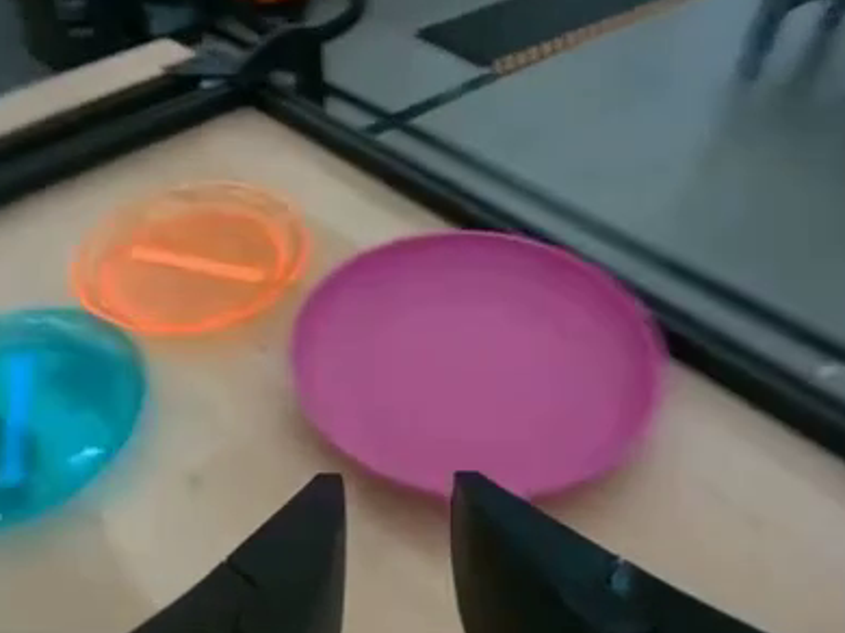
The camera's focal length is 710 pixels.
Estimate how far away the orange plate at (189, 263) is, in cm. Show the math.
Actual span ≈ 15.6 cm
Edge pixels: (80, 298), (299, 225)
Apparent span = √((299 − 80)² + (298 − 225)²) = 231 px
Depth = focal length × actual span / apparent span = 710 × 15.6 / 231 = 47.9 cm
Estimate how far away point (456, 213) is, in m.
0.489
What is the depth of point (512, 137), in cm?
220.4
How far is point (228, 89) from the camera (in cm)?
60.5
